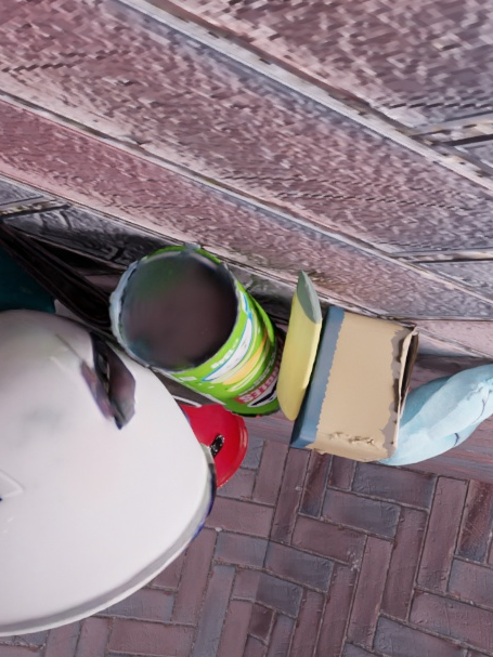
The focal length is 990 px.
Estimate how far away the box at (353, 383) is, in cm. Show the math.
Opposite edges: (371, 317), (340, 456)
Actual size ≈ 9.5 cm
Size in pixels = √((371 - 340)² + (456 - 317)²) = 142 px
Depth = focal length · actual size / size in pixels = 990 · 9.5 / 142 = 66.2 cm
